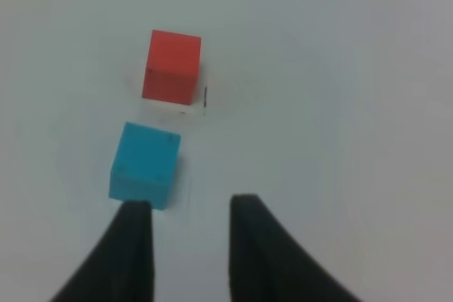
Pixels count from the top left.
> Check: the blue block at <145, 164> lies to the left of the end effector?
Options: No | Yes
Yes
> Are my finger tips less than 8 inches off from the red block at <172, 65>?
Options: Yes | No
No
> how far forward along the gripper's pointing direction is the blue block at <145, 164> relative to the finger tips
Options: 14.4 inches | 8.4 inches
8.4 inches
